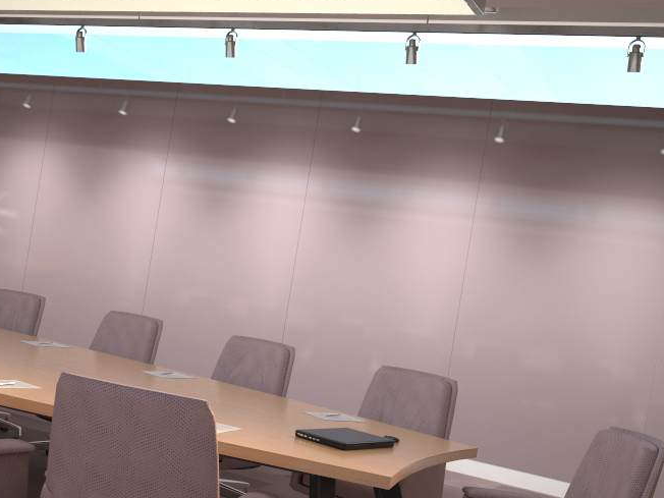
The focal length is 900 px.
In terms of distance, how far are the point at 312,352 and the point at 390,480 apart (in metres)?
5.13

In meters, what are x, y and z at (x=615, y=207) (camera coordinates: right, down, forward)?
(2.16, -0.32, 6.96)

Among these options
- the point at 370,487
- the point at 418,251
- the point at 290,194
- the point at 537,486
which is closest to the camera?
the point at 370,487

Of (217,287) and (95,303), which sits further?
(95,303)

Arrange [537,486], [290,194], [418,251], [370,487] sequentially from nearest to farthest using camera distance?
[370,487] → [537,486] → [418,251] → [290,194]

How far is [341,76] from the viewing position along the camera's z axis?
27.7ft

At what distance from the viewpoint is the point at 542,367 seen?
23.1ft

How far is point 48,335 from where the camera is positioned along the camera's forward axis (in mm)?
9136

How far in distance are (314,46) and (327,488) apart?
616 cm

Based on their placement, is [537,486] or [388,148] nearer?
[537,486]

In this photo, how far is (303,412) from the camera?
3.87m

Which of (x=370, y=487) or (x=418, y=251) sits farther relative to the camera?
(x=418, y=251)

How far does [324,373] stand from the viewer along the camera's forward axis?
7.82 metres

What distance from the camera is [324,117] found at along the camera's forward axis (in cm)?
808

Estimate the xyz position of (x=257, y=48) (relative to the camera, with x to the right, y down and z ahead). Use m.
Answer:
(-0.73, -1.94, 8.85)

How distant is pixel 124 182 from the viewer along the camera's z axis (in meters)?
8.93

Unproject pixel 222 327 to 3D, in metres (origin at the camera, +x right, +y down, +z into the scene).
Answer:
(-1.01, 0.72, 8.29)

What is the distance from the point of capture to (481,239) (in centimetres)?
737

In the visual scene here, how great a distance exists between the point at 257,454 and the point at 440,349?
4.68m

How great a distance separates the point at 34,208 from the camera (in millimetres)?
9388

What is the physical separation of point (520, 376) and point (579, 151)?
182 cm

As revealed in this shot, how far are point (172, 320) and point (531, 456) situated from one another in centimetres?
355

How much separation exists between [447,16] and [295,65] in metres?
1.62
